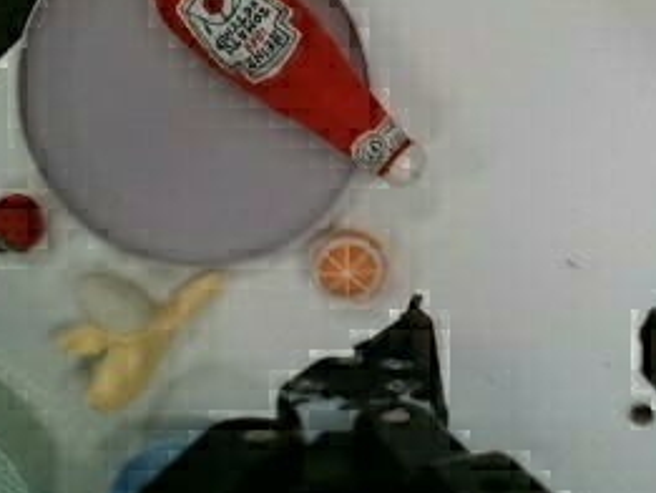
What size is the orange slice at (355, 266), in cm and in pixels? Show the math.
Real size ≈ 5.0 cm
Edge pixels: (315, 266), (385, 266)
Apparent size = 385 - 315 = 70 px
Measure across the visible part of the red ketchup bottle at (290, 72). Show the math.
Real size ≈ 5.9 cm
Edge pixels: (265, 101), (325, 33)
Apparent size = sqrt((325 - 265)^2 + (101 - 33)^2) = 91 px
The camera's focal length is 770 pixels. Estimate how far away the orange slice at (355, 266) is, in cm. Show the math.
Depth = focal length * real size / apparent size = 770 * 5.0 / 70 = 55.0 cm
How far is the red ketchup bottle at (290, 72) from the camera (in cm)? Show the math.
Depth = focal length * real size / apparent size = 770 * 5.9 / 91 = 49.9 cm
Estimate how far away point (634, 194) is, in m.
0.562
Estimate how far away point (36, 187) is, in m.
0.548
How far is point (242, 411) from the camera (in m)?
0.558
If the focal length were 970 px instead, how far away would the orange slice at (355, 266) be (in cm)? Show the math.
Depth = focal length * real size / apparent size = 970 * 5.0 / 70 = 69.3 cm
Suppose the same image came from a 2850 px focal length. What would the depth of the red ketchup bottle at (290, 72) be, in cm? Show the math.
Depth = focal length * real size / apparent size = 2850 * 5.9 / 91 = 184.8 cm
